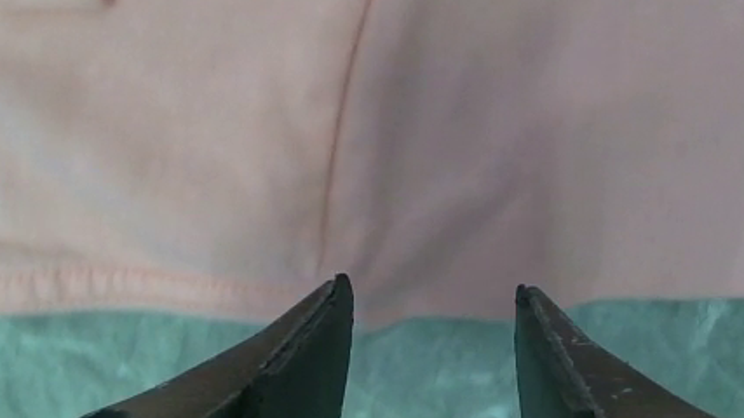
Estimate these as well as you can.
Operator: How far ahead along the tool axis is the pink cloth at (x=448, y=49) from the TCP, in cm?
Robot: 4.4 cm
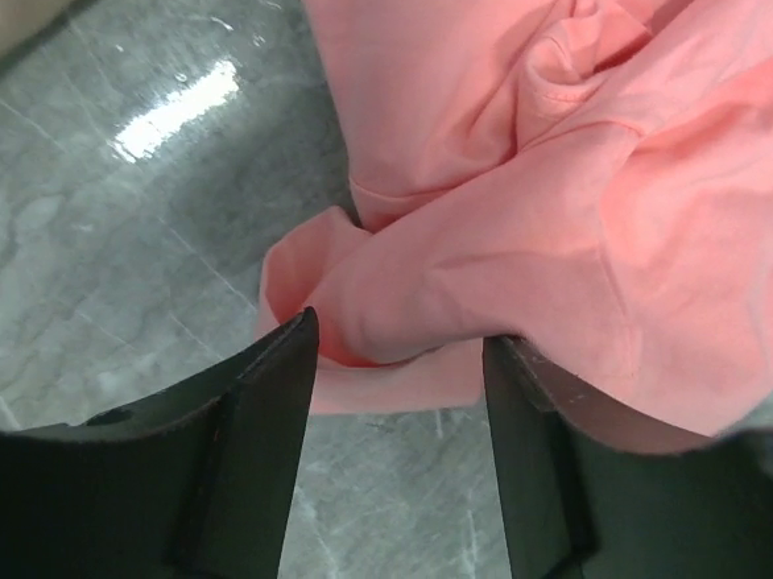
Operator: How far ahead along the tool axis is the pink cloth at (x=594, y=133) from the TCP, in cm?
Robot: 4.6 cm
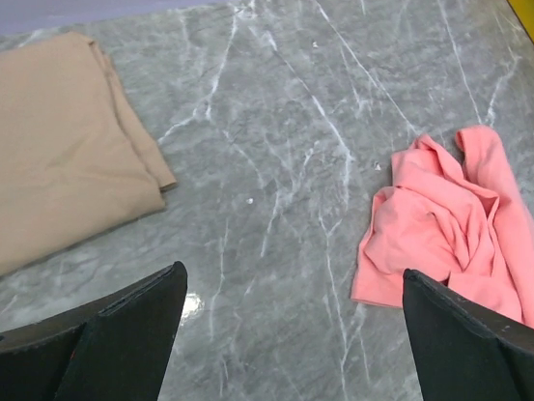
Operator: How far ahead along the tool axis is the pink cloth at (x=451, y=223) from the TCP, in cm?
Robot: 20.3 cm
